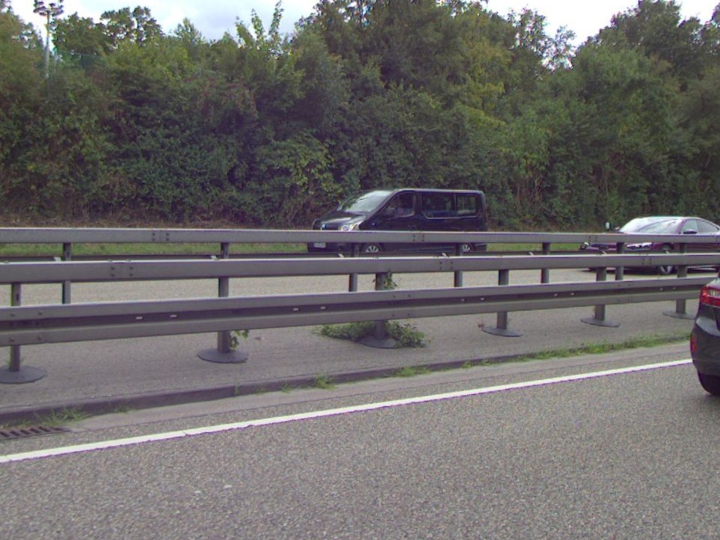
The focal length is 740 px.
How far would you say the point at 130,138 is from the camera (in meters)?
24.0

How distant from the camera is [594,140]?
38958 millimetres

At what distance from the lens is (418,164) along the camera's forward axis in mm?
32708

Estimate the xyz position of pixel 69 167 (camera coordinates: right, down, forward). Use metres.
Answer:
(-9.64, -3.27, 23.40)

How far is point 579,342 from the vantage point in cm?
933

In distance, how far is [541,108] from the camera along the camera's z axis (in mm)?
37406

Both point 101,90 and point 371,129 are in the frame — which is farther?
point 371,129

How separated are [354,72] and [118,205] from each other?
12.2 metres

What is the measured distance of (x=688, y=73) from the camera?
5221cm

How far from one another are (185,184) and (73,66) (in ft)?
17.3

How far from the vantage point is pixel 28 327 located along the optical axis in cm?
581

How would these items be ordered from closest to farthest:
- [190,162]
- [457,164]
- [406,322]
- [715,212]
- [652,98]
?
1. [406,322]
2. [190,162]
3. [457,164]
4. [652,98]
5. [715,212]

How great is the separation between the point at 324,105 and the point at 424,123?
5.94 meters

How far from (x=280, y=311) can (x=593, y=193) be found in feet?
117

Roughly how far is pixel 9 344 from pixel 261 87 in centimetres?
2402

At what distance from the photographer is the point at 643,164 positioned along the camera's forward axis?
139ft

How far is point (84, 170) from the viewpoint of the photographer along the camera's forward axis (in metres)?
23.0

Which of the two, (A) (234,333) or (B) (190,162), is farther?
(B) (190,162)

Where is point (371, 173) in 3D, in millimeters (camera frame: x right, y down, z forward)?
(447, -4268, 33720)

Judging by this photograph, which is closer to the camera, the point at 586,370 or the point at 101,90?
the point at 586,370

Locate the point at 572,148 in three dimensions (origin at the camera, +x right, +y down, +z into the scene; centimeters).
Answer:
(1018, -571, 3706)

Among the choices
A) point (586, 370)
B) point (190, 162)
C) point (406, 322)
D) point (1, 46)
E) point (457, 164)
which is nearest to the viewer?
point (586, 370)

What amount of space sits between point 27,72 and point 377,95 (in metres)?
14.0
